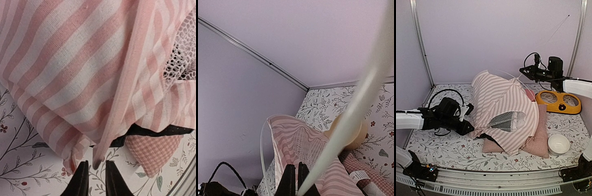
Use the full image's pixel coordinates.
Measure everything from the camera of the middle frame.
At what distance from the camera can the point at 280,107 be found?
844 millimetres

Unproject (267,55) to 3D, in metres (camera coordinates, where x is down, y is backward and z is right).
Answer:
(-0.236, -0.738, -0.155)

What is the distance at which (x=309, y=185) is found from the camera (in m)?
0.063

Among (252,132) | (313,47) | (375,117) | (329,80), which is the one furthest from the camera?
(252,132)

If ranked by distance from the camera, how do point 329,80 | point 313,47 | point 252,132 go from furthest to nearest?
point 252,132 → point 329,80 → point 313,47

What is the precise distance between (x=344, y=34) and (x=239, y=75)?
1.970 ft

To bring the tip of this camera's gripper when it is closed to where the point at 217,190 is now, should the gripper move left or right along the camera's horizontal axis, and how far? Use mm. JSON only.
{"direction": "left", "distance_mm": 231}

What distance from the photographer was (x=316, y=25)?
0.372m

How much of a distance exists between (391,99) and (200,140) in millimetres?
899

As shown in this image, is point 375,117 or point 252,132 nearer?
point 375,117

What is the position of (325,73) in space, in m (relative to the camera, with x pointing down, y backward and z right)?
(-0.112, -0.620, 0.133)

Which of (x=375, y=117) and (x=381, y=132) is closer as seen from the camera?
(x=381, y=132)

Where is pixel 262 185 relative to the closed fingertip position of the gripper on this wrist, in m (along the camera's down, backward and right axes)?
(0.446, -0.580, -0.191)

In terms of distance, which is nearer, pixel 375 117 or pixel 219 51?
pixel 375 117

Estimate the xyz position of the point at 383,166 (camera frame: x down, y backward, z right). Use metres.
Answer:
(0.164, -0.263, 0.212)

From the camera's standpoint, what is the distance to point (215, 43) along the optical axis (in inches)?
26.30

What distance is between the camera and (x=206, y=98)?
0.654 metres

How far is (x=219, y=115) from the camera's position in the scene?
2.252ft

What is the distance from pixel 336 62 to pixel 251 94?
497 millimetres

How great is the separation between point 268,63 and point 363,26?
1.981 ft

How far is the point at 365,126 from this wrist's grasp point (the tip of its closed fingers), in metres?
0.338

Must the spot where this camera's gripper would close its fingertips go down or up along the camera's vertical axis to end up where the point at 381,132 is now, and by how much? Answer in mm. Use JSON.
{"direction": "down", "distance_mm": 41}

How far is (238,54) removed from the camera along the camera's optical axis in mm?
732

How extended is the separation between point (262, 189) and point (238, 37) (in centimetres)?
85.5

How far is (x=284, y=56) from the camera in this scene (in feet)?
2.204

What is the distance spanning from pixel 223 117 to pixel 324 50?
61.8 cm

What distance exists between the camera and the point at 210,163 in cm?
65.0
